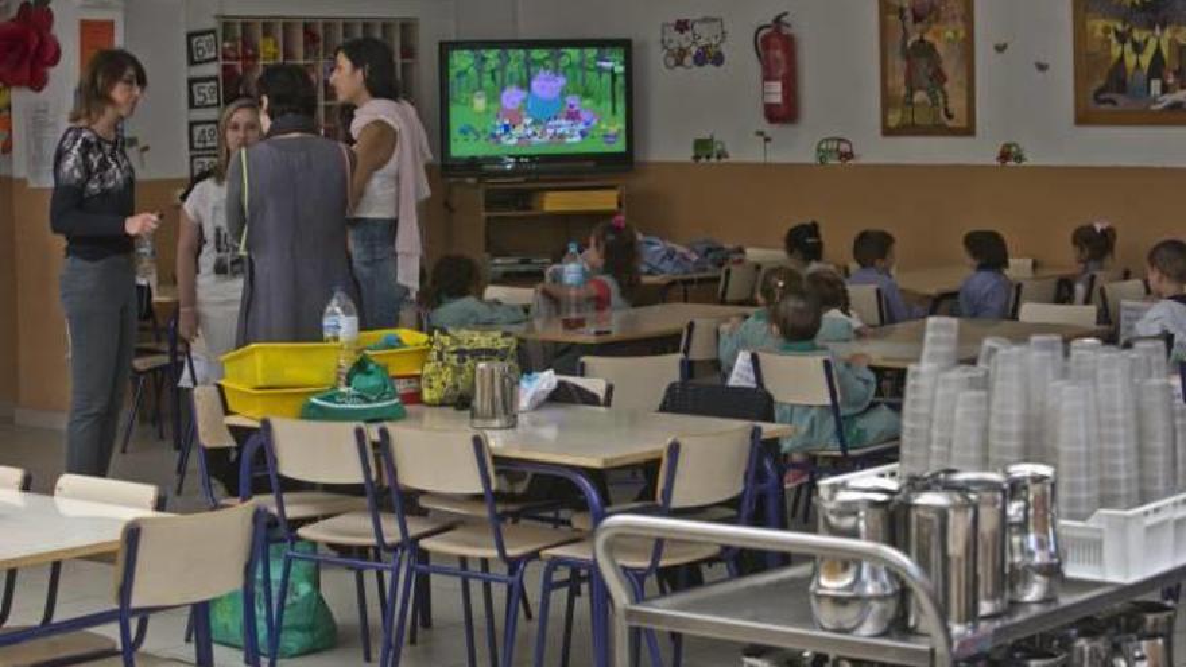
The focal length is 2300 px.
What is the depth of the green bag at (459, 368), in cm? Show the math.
Edge pixels: (422, 367), (516, 367)
Real size ~ 28.8 cm
Size in pixels = 516 - 422 = 94 px
Depth = focal length * real size / size in pixels = 2300 * 28.8 / 94 = 704.7 cm
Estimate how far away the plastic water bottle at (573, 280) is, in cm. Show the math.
Edge pixels: (572, 241), (572, 329)
Real size ~ 38.8 cm
Size in pixels = 329 - 241 = 88 px
Depth = focal length * real size / size in pixels = 2300 * 38.8 / 88 = 1014.1 cm
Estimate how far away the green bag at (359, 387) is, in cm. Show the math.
Edge pixels: (301, 409), (406, 409)
Real size ~ 31.1 cm
Size in pixels = 406 - 301 = 105 px
Depth = focal length * real size / size in pixels = 2300 * 31.1 / 105 = 681.2 cm
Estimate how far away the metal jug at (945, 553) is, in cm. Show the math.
Edge pixels: (922, 491), (924, 633)
Real size ~ 22.7 cm
Size in pixels = sqrt((924 - 922)**2 + (633 - 491)**2) = 142 px
Depth = focal length * real size / size in pixels = 2300 * 22.7 / 142 = 367.7 cm
